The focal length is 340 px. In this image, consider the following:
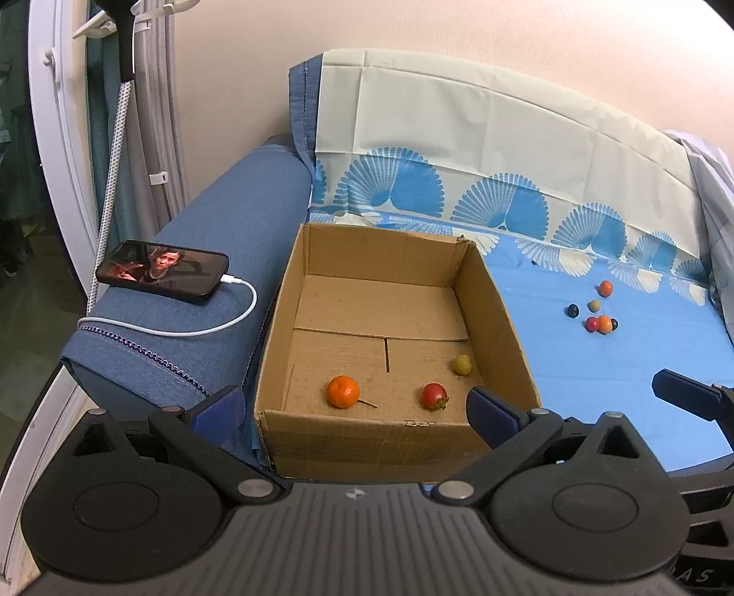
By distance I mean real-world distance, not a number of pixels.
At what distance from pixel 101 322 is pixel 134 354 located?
0.062m

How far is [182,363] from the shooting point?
28.6 centimetres

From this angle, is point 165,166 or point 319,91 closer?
point 319,91

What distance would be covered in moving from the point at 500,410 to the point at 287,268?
35.9 centimetres

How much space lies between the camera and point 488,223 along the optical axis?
803 mm

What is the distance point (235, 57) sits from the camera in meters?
0.742

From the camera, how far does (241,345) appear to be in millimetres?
365

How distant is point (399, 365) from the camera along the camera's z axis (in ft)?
1.513

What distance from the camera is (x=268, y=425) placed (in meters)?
0.281

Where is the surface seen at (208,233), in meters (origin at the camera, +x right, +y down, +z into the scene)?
(-0.205, -0.101, 0.427)

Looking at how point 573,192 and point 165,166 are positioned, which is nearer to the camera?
point 573,192

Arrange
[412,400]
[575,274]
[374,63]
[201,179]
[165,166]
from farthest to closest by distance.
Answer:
1. [201,179]
2. [165,166]
3. [575,274]
4. [374,63]
5. [412,400]

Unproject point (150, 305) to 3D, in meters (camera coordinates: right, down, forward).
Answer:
(-0.217, -0.002, 0.307)

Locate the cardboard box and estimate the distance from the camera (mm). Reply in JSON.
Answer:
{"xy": [500, 321], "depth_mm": 417}

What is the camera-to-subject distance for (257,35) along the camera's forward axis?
69.8 cm

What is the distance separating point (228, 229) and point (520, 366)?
41.7 cm

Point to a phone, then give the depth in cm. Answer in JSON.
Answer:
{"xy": [163, 271], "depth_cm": 33.5}

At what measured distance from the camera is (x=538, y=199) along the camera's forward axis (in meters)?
0.761

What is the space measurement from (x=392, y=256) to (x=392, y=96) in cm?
40.7
